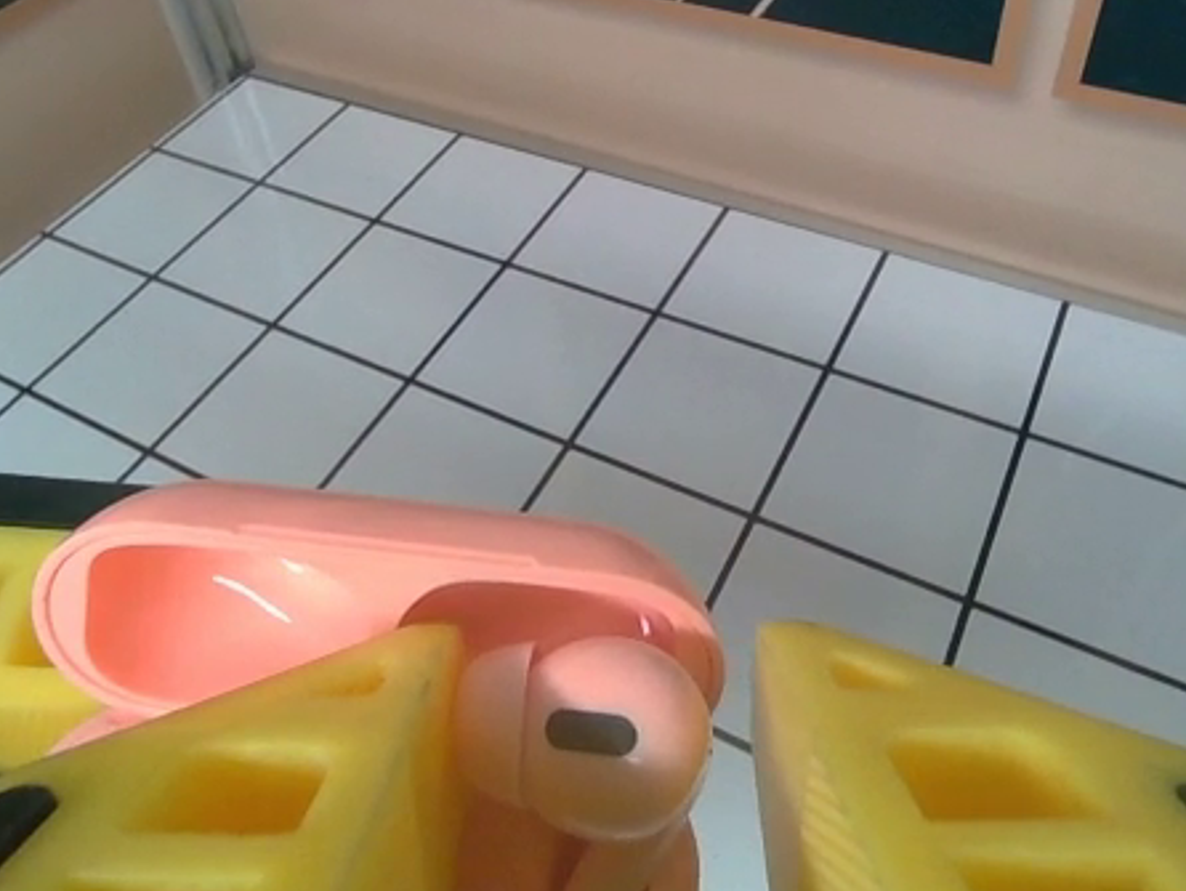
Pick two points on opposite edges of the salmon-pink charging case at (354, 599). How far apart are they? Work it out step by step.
Physical size ~ 5.9 cm
Endpoints: (36, 618), (683, 581)
Apparent size = sqrt((683 - 36)**2 + (618 - 581)**2) = 648 px
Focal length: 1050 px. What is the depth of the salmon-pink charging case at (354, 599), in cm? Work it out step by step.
Distance from the camera = focal length * physical size / apparent size = 1050 * 5.9 / 648 = 9.6 cm
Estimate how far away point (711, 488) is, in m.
0.505
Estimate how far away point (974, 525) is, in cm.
47.8
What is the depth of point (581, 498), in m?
0.508
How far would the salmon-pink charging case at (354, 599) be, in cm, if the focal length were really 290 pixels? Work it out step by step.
Distance from the camera = focal length * physical size / apparent size = 290 * 5.9 / 648 = 2.6 cm
